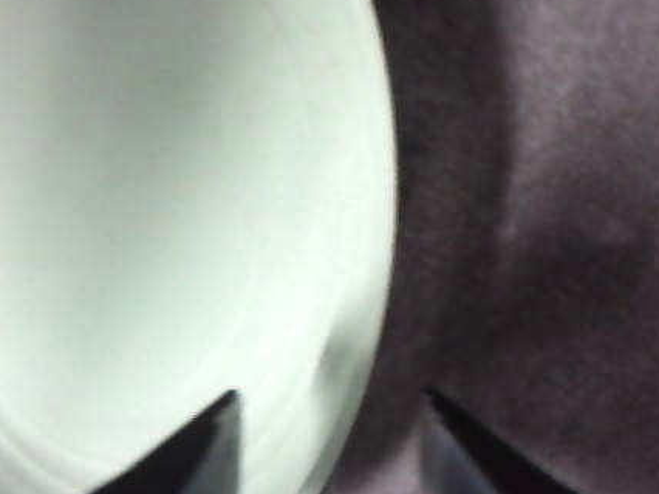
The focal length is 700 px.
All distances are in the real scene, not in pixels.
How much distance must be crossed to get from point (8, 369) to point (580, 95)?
177 mm

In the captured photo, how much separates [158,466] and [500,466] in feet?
0.16

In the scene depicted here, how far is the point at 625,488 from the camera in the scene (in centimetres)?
12.4

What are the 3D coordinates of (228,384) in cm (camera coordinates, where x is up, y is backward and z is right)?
(-3.3, -16.4, -2.4)

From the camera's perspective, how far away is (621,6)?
0.12 m

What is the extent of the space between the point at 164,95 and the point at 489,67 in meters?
0.08

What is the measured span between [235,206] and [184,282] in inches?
0.96

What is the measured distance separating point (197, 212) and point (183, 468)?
0.277ft

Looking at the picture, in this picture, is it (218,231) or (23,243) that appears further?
(23,243)

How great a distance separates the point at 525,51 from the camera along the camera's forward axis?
0.429 feet

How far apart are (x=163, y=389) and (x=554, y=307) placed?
0.10m

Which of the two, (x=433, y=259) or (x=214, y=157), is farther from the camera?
(x=214, y=157)

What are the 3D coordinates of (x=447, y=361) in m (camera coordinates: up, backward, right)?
(-0.023, -0.141, 0.024)

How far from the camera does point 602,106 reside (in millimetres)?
124

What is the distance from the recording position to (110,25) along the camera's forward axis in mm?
185

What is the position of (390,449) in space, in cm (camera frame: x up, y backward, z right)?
(-4.4, -14.8, 1.3)

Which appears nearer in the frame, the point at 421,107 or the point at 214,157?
the point at 421,107

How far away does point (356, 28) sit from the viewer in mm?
130

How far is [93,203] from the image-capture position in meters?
0.19

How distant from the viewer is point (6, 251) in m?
0.21

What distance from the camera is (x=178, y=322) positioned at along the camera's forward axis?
173 mm

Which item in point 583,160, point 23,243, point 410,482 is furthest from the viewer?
point 23,243

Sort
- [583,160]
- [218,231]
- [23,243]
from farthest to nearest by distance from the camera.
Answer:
[23,243] > [218,231] > [583,160]
